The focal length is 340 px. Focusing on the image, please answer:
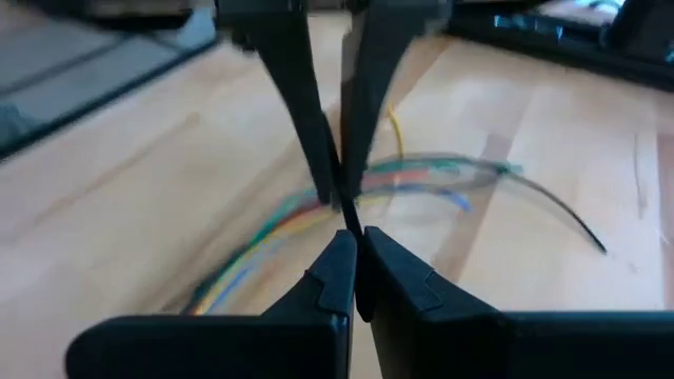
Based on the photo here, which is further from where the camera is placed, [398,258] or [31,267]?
[31,267]

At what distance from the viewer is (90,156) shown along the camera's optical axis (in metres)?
0.23

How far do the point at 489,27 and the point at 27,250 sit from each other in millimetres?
399

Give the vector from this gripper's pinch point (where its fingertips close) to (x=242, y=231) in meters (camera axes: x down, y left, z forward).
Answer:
(0.004, 0.063, 0.080)

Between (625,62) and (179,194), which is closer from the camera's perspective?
(179,194)

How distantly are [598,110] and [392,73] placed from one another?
9.36 inches

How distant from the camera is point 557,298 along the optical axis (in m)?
0.16

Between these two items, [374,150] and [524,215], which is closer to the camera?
[524,215]

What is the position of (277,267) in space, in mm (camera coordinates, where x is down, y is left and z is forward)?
(39, 30, 174)

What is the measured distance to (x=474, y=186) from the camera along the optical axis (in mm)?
212

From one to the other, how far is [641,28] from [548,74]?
0.07 meters

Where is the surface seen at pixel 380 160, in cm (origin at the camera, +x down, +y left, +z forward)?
(-2.0, -2.9, 22.8)

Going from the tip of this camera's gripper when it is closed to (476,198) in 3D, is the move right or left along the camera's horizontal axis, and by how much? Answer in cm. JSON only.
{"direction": "right", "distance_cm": 7.4}

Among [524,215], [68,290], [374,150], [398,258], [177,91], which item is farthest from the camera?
[177,91]

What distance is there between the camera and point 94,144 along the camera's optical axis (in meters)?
0.23

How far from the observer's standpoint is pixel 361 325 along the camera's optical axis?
0.15m

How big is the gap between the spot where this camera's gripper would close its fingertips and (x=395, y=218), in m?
0.09

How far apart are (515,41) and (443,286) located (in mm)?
338

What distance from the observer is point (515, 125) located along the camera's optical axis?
25.4cm

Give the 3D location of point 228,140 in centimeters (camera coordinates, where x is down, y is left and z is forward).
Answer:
(-3.5, 7.7, 24.1)

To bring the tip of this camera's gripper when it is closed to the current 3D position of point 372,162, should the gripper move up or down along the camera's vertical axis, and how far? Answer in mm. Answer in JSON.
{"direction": "up", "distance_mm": 37}

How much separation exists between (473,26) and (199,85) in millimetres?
269

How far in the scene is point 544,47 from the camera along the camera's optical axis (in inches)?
12.37

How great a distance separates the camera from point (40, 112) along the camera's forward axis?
0.839 feet

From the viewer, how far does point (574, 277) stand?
0.17 metres

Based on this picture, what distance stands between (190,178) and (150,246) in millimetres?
51

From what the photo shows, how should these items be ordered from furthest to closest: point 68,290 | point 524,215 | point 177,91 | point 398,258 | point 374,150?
point 177,91 > point 374,150 > point 524,215 > point 68,290 > point 398,258
